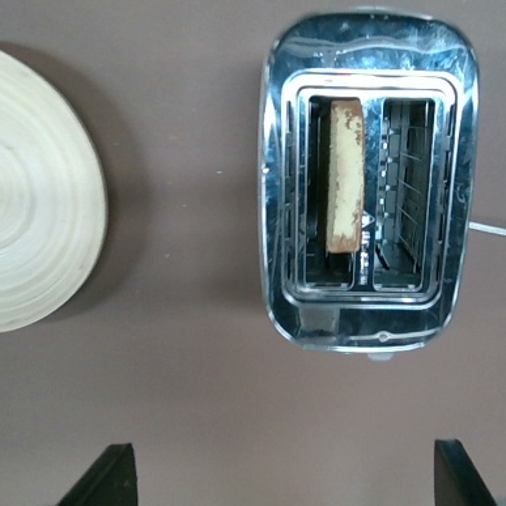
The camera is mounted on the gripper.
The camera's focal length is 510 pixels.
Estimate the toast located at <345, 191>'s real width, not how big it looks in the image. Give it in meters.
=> 0.024 meters
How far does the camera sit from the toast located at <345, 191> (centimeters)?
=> 33.3 centimeters
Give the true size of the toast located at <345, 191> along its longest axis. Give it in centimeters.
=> 10.3 centimeters
